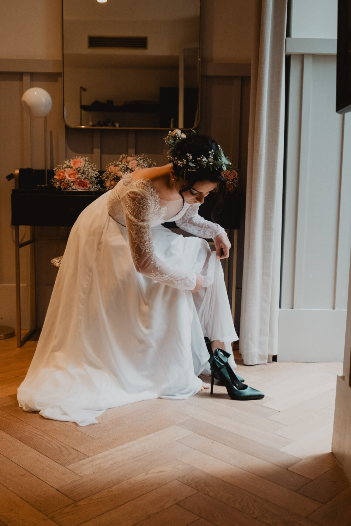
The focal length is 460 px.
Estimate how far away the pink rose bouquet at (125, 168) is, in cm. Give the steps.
Edge pixels: (105, 187), (154, 161)
Actual span ≈ 35.0 cm
Apparent span = √((154 - 105)² + (187 - 161)²) = 55 px
Distance = focal length · actual span / apparent span = 460 · 35.0 / 55 = 292.7 cm
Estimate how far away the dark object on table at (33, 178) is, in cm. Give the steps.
Edge pixels: (6, 178), (52, 178)
Actual span ≈ 30.8 cm
Apparent span = 52 - 6 = 46 px
Distance = focal length · actual span / apparent span = 460 · 30.8 / 46 = 308.0 cm
